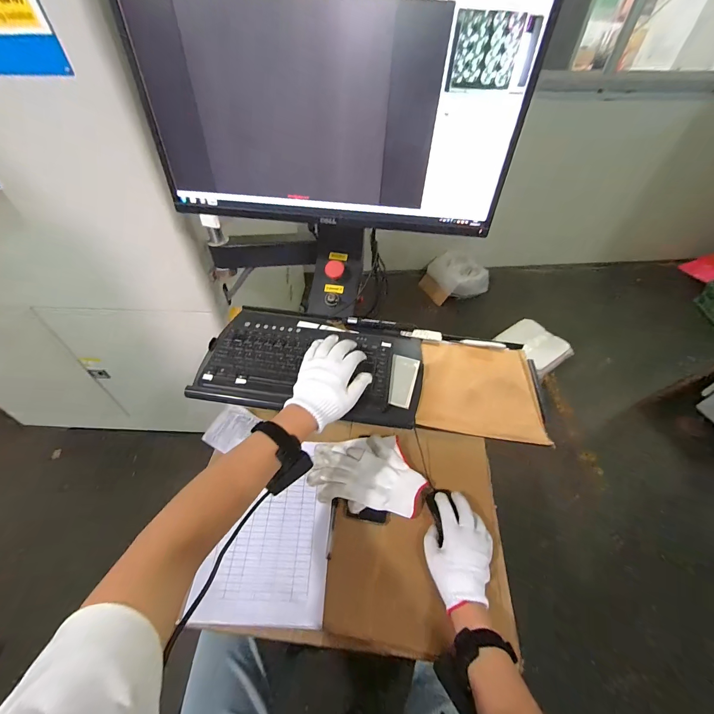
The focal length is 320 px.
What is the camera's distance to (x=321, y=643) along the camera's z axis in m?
0.474

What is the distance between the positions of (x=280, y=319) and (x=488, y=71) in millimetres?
487

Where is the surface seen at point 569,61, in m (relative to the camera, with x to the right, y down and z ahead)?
(0.984, -1.367, 1.496)

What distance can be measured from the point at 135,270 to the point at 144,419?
579 mm

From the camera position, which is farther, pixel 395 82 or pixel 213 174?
pixel 213 174

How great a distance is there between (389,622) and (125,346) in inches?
46.37

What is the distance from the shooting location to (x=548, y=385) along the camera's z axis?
1443 millimetres

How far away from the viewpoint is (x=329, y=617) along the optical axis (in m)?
0.489

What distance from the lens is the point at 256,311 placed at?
0.656m

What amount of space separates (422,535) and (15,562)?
148.2 centimetres

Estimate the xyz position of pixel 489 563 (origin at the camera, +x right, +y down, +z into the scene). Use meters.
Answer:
(0.207, 0.324, 0.507)

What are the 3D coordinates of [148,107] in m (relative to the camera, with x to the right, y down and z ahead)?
(-0.308, -0.369, 0.478)

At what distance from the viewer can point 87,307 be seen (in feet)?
3.334

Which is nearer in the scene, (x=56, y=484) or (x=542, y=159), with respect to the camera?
(x=56, y=484)

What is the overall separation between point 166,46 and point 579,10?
1770mm

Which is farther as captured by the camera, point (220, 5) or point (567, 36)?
point (567, 36)

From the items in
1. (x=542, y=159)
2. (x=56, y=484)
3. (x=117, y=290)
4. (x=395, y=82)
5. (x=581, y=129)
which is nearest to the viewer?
(x=395, y=82)

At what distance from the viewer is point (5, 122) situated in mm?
650

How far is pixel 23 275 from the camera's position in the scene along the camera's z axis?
89.2cm

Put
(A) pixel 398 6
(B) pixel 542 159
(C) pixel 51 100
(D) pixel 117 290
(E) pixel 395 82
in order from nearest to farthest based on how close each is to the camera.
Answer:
(A) pixel 398 6 < (E) pixel 395 82 < (C) pixel 51 100 < (D) pixel 117 290 < (B) pixel 542 159

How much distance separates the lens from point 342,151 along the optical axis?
0.497 m

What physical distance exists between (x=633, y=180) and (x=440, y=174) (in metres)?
2.005

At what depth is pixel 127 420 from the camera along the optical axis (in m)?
1.259
